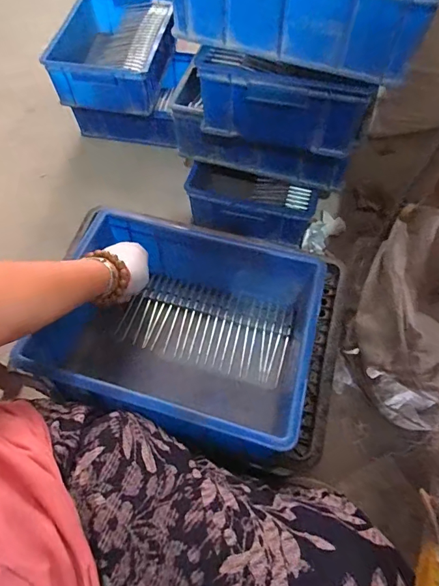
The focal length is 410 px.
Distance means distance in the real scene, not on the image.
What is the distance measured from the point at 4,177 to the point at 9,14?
645 millimetres

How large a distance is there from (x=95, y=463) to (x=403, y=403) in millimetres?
636

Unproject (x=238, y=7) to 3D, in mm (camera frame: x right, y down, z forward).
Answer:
(28, -435, 608)

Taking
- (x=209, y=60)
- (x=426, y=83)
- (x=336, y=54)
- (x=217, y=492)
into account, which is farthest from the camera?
(x=426, y=83)

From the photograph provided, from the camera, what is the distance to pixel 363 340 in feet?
2.570

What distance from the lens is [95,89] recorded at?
0.979 metres

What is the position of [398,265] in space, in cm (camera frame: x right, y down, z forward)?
(31.3, -5.0, 72.6)

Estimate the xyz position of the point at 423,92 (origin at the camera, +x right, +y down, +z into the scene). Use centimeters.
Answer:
(50.3, -49.7, 101.1)

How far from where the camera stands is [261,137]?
77.9 cm

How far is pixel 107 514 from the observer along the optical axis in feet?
1.175

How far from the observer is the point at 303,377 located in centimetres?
47.4

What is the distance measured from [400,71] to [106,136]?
812mm

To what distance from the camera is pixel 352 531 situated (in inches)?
13.66

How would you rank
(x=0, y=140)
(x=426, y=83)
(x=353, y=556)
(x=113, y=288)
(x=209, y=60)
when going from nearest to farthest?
(x=353, y=556) → (x=113, y=288) → (x=209, y=60) → (x=426, y=83) → (x=0, y=140)

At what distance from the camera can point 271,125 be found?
0.731 m

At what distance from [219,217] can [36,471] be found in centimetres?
67.4

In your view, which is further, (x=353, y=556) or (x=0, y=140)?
(x=0, y=140)

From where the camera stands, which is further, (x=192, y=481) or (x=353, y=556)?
(x=192, y=481)

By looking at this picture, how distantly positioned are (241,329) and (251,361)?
53 millimetres

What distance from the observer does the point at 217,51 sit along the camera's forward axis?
67.0 cm

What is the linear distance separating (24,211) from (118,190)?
0.902 ft

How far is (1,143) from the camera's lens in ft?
3.802

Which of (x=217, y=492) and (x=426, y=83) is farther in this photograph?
(x=426, y=83)
